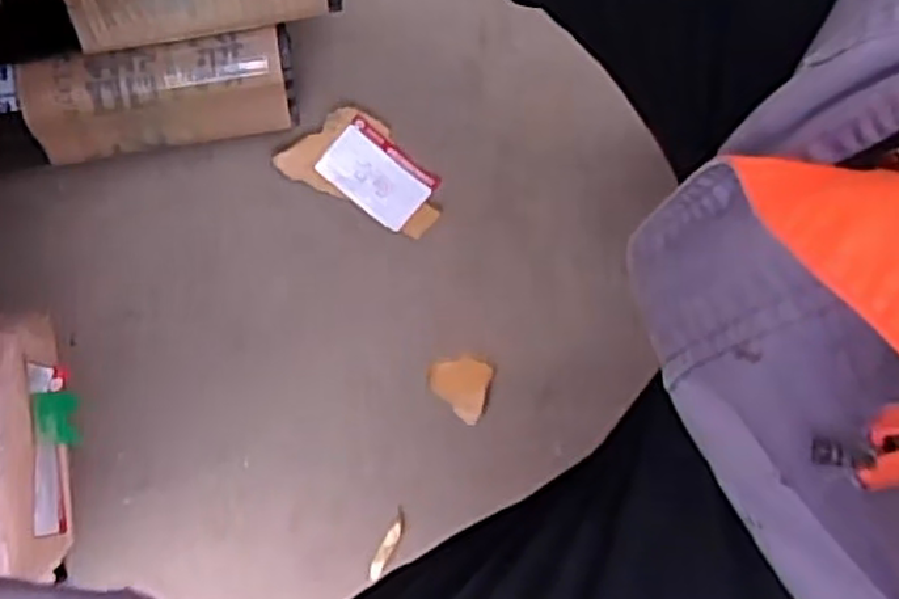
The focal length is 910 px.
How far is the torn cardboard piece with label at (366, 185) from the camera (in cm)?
81.2
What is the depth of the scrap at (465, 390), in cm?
75.9
